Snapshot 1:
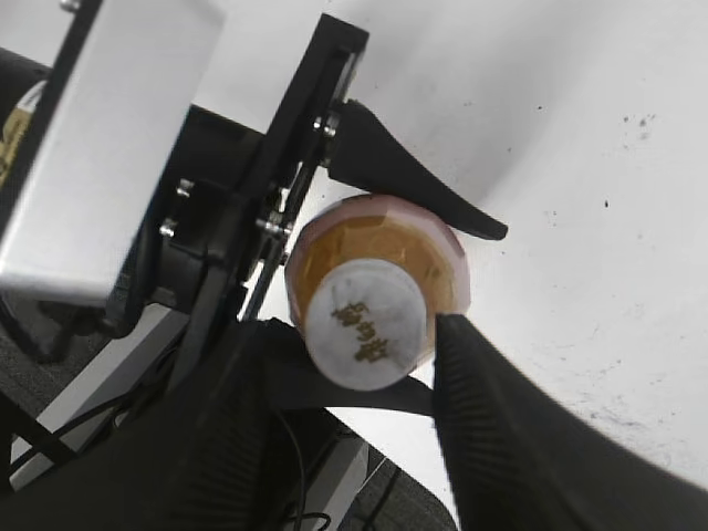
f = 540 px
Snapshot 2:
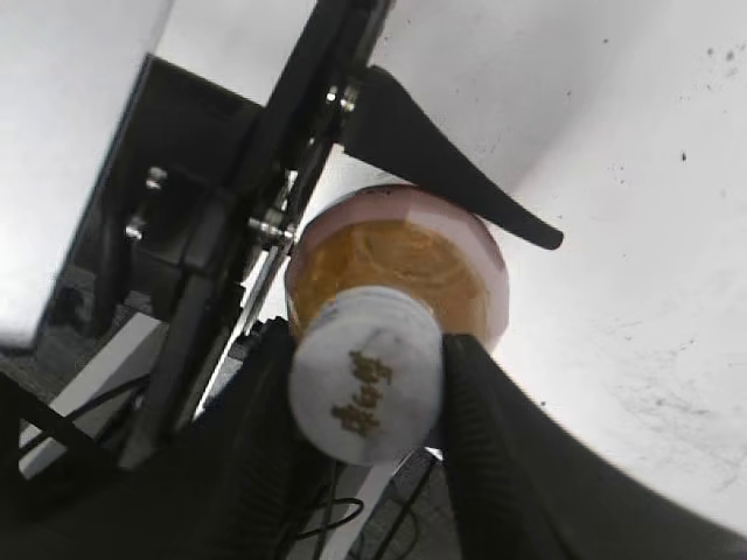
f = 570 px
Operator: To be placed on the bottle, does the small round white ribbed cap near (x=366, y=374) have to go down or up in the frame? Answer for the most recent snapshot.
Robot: up
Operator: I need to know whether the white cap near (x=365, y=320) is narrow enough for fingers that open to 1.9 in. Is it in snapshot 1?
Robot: yes
